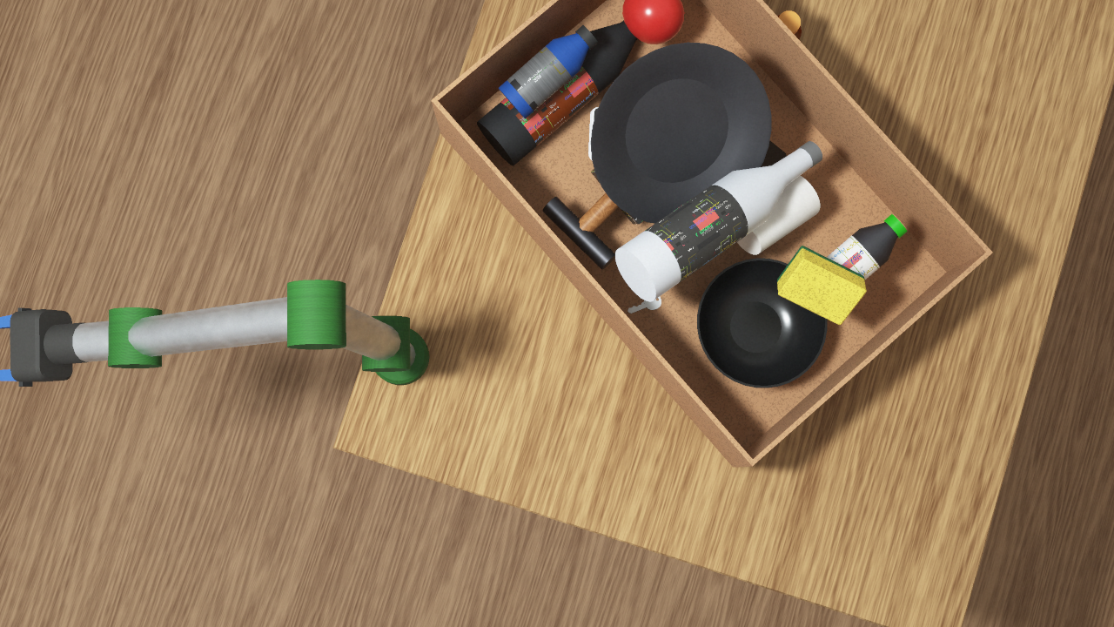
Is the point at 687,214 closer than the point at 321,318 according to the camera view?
No

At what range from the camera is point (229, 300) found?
2709 mm

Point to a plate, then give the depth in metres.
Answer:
(678, 127), 1.717 metres

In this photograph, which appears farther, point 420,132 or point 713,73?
point 420,132

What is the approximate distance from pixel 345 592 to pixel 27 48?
1263 mm

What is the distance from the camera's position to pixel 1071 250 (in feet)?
8.99

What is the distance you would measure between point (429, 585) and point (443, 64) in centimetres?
103.5

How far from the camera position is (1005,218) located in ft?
6.15

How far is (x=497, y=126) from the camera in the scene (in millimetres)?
1802

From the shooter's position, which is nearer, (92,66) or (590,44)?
(590,44)

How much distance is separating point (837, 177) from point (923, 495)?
444mm

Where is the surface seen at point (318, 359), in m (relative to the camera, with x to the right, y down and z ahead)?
(-0.467, 0.090, 2.697)

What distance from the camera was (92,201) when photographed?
272.9 centimetres

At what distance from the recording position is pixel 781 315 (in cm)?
184.8

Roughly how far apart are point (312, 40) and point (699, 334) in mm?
1328

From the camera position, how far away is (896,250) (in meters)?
1.86

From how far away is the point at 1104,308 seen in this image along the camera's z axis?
2.73 metres

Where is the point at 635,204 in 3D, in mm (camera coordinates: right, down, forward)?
(99, -138, 1731)
